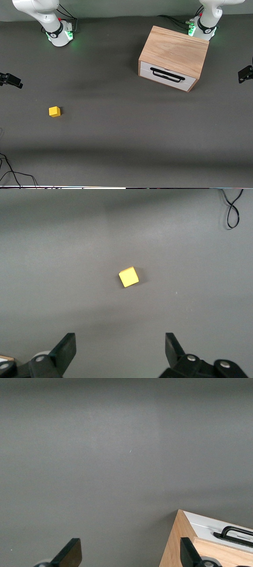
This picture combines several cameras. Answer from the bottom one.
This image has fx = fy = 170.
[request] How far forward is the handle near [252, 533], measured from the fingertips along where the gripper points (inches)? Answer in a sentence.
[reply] Only counting the approach direction, the handle near [252, 533] is forward of the fingertip plane by 9.8 inches.
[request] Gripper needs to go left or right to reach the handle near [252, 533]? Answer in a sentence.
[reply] To reach the handle near [252, 533], the hand has to go right.
